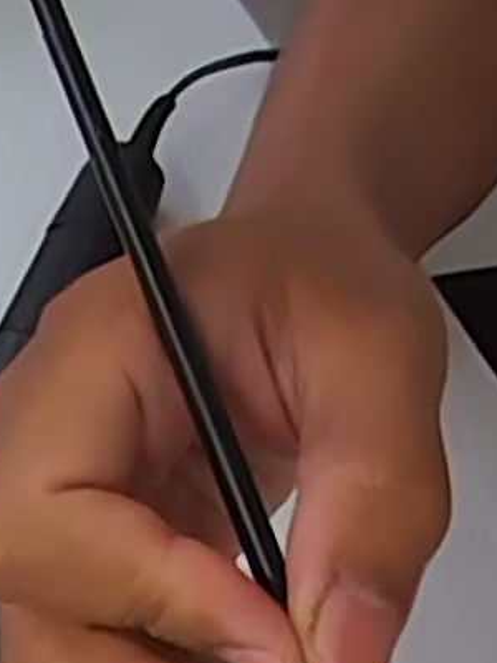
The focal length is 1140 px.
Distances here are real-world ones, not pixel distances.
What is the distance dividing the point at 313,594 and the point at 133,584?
0.088ft

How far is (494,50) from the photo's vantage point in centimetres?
37.0

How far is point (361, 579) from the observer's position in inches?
6.47

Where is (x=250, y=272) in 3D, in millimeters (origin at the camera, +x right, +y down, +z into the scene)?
(0, -9, 198)

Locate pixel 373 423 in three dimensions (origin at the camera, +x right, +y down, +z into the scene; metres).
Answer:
(0.019, 0.014, 0.174)

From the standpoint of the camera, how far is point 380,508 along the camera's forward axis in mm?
165

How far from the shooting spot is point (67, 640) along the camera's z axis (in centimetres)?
16.4

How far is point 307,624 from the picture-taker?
16.3 centimetres

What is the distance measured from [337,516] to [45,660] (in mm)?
48

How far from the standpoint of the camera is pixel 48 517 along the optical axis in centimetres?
15.4

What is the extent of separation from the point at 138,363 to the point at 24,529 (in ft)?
0.108

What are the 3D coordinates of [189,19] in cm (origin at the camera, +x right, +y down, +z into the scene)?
(-2.9, -14.7, 57.2)

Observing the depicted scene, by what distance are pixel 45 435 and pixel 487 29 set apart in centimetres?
25.1

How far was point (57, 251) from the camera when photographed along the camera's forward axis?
35.9cm

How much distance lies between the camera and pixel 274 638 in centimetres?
16.1

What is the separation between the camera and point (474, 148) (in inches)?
14.12
